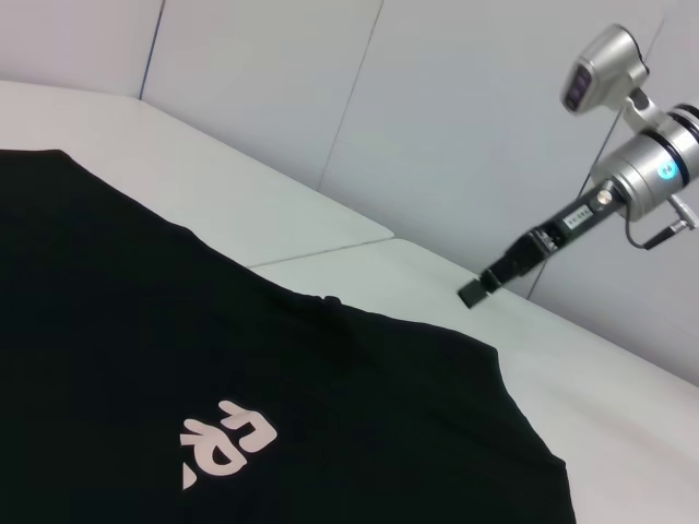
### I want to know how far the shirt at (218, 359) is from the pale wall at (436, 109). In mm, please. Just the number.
594

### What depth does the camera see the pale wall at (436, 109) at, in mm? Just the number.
954

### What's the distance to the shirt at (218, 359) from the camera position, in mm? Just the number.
488

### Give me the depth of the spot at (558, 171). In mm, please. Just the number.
893

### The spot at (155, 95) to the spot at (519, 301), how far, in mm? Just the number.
722

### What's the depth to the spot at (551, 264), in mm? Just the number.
919

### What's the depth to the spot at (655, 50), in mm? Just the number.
815

